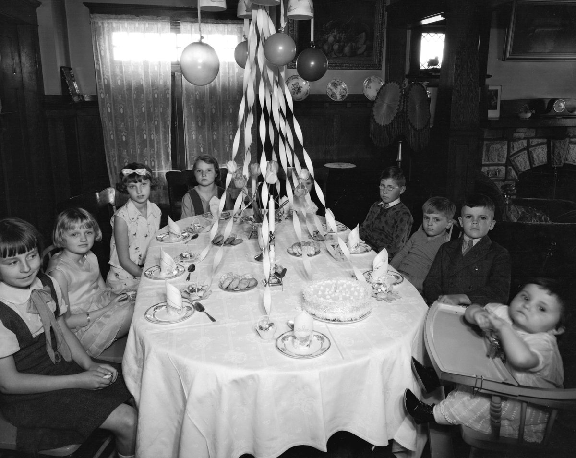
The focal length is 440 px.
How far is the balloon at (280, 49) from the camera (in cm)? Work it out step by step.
Endpoints: (280, 32), (280, 66)
True size ≈ 15.0 cm
Size in the image = 66 − 32 = 34 px
Depth = focal length × true size / size in the image = 440 × 15.0 / 34 = 194.1 cm
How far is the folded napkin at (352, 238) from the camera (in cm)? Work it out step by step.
Endpoints: (356, 225), (352, 248)
True size ≈ 12.9 cm
Size in the image = √((356 − 352)² + (248 − 225)²) = 23 px
Depth = focal length × true size / size in the image = 440 × 12.9 / 23 = 246.8 cm
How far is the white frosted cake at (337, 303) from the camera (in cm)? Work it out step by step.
Endpoints: (301, 300), (371, 300)
True size ≈ 26.4 cm
Size in the image = 371 − 301 = 70 px
Depth = focal length × true size / size in the image = 440 × 26.4 / 70 = 165.9 cm
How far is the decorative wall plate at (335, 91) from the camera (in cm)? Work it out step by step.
Endpoints: (337, 79), (337, 101)
True size ≈ 29.9 cm
Size in the image = 101 − 79 = 22 px
Depth = focal length × true size / size in the image = 440 × 29.9 / 22 = 598.0 cm
